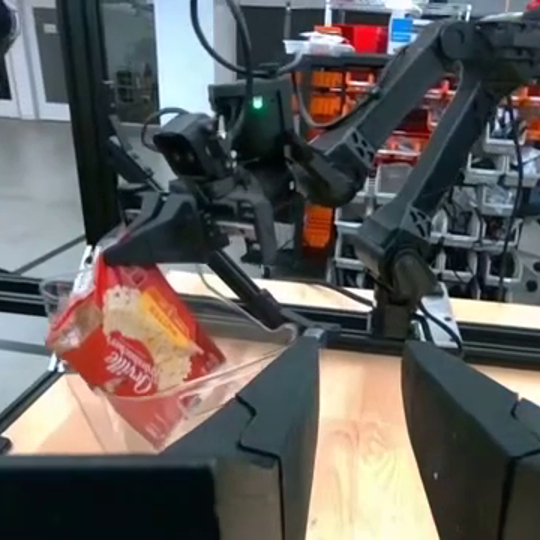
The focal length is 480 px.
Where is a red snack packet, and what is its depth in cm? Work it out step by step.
Pixel: (126, 335)
Edge pixels: (98, 387), (181, 301)
Apparent span = √((181 − 98)² + (387 − 301)²) = 120 px
True span ≈ 9.0 cm
Distance from the camera = focal length × true span / apparent span = 480 × 9.0 / 120 = 36.0 cm
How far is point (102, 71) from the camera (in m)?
0.508
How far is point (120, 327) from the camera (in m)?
0.351
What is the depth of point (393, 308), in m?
0.580
